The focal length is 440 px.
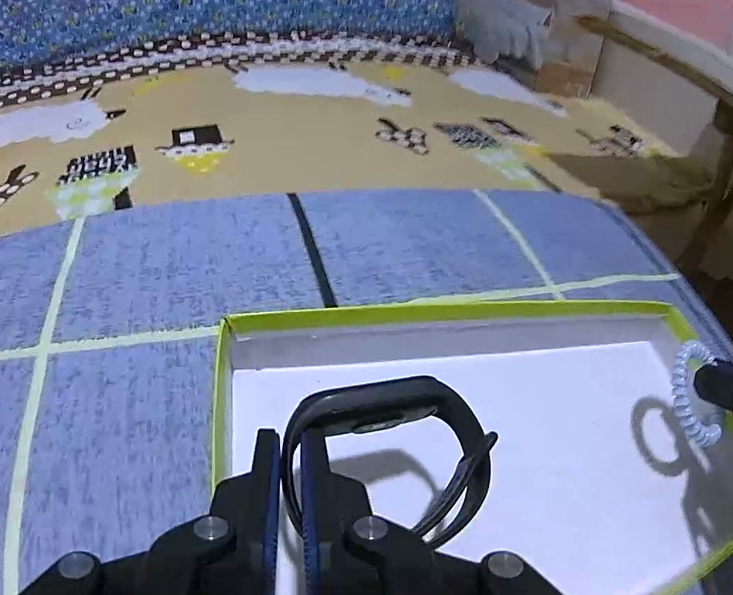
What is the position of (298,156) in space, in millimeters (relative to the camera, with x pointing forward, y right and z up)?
(530, -81, 179)

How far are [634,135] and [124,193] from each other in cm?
119.5

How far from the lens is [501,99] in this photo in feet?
3.06

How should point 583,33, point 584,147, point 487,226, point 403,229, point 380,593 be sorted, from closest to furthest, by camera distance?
point 380,593 < point 403,229 < point 487,226 < point 584,147 < point 583,33

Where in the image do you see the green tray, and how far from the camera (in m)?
(443, 311), 0.205 m

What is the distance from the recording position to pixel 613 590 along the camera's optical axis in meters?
0.14

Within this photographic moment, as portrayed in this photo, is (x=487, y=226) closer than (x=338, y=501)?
No

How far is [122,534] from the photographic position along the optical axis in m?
0.13

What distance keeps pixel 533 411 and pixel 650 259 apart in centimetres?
25.2

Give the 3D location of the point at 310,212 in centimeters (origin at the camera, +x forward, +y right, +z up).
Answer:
(29.9, -3.8, 5.9)

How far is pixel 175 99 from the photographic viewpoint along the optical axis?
665 millimetres

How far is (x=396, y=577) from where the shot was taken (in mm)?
60

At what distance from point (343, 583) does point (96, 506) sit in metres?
0.13

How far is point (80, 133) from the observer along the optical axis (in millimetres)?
539

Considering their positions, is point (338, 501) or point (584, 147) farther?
point (584, 147)

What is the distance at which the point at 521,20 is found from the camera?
1014 millimetres

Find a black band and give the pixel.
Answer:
(394, 444)

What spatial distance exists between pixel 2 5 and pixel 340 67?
3.074 feet

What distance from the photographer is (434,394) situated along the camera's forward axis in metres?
0.14
